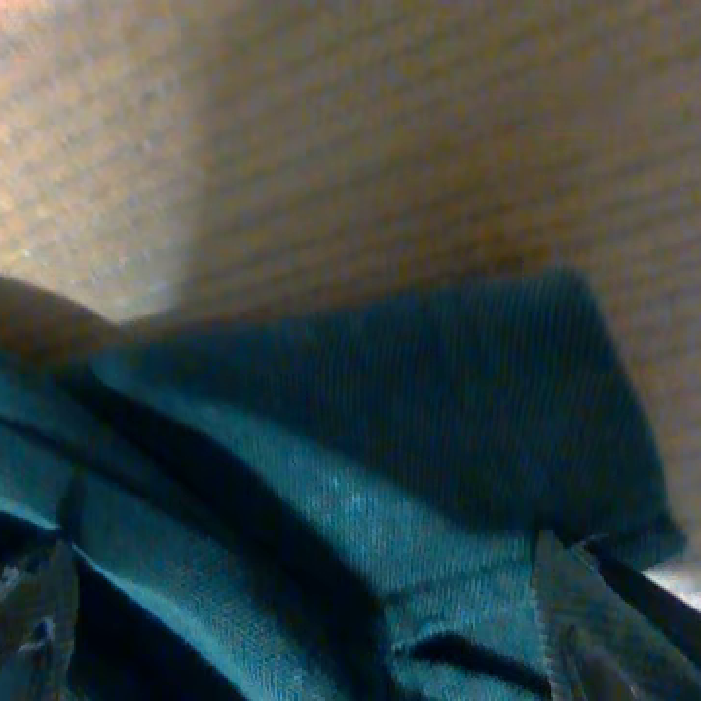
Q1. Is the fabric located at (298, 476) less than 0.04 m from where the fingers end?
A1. Yes.

